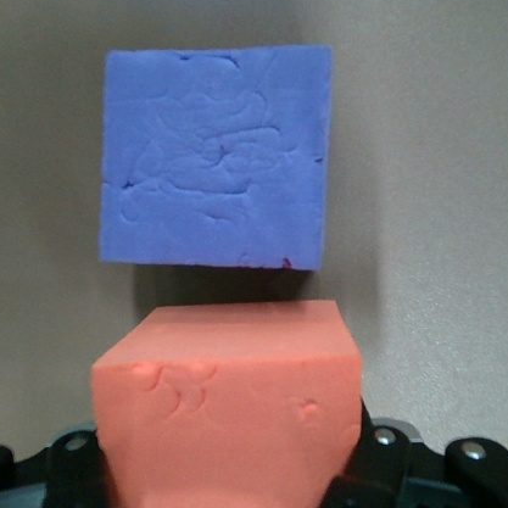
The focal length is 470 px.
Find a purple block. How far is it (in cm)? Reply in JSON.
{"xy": [215, 161], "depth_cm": 12.3}
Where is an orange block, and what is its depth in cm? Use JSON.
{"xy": [228, 407], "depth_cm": 10.2}
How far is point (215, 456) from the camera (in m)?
0.104
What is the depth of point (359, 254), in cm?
18.0
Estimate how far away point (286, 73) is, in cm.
12.0
